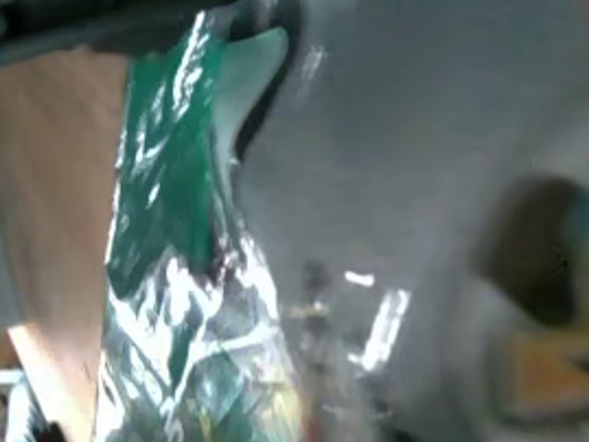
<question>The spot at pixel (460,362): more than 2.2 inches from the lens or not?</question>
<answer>yes</answer>
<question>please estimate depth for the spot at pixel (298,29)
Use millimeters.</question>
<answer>104 millimeters</answer>
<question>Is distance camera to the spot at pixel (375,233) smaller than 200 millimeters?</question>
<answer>yes</answer>
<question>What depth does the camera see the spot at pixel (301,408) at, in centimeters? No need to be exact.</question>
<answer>11 centimeters</answer>
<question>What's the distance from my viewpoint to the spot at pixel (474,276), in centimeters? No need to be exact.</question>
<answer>9 centimeters</answer>
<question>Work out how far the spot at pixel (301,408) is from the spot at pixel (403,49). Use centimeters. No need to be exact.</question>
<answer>6 centimeters</answer>
